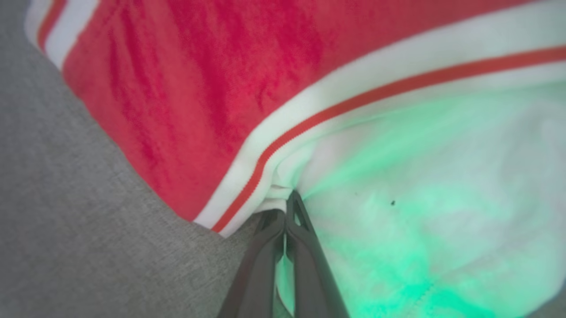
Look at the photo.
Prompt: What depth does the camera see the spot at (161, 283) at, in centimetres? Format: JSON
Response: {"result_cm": 8.9}

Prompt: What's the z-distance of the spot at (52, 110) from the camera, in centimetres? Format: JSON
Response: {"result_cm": 8.1}

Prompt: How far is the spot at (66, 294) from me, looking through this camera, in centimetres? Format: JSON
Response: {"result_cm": 8.4}

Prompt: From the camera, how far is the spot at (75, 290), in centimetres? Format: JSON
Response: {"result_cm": 8.5}

